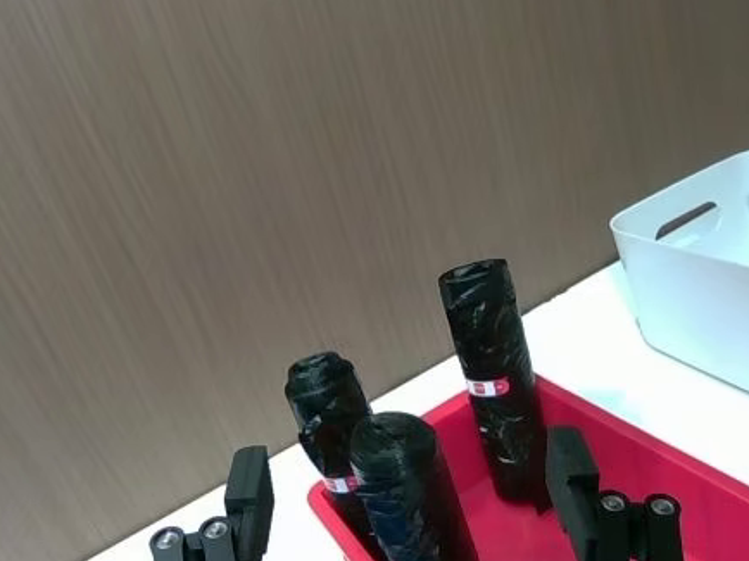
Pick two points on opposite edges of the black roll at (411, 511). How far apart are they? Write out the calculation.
Real span ≈ 4.0 cm
Endpoints: (372, 525), (455, 497)
Span in the image = sqrt((455 - 372)^2 + (525 - 497)^2) = 88 px
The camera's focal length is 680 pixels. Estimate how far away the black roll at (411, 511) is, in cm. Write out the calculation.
Depth = focal length * real span / span in the image = 680 * 4.0 / 88 = 30.9 cm
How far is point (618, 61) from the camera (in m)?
0.686
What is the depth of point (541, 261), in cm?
69.2
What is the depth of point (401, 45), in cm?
57.9
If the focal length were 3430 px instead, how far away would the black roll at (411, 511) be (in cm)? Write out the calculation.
Depth = focal length * real span / span in the image = 3430 * 4.0 / 88 = 155.9 cm
